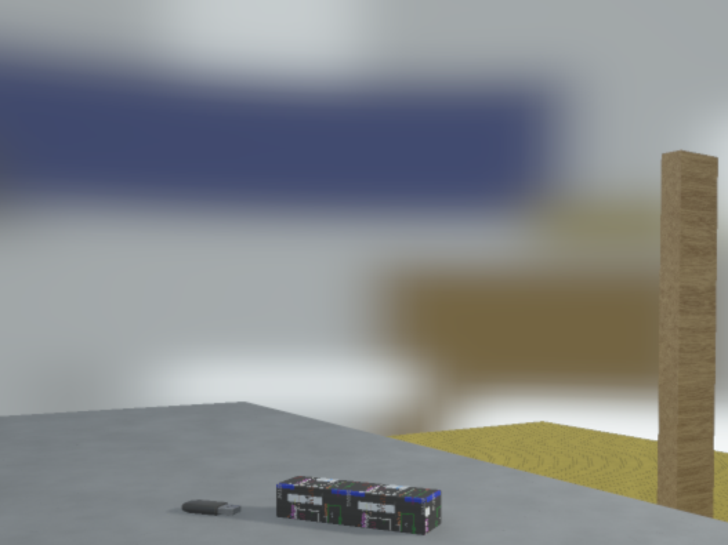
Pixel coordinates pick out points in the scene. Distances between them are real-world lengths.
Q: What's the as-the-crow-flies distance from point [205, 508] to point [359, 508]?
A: 115 millimeters
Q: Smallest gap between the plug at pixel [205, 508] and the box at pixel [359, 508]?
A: 28 millimeters
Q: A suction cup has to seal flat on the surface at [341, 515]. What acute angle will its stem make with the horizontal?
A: 0°
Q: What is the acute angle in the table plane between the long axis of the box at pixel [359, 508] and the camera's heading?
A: 64°
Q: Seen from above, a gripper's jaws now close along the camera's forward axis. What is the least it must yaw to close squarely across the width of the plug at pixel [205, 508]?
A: 22°
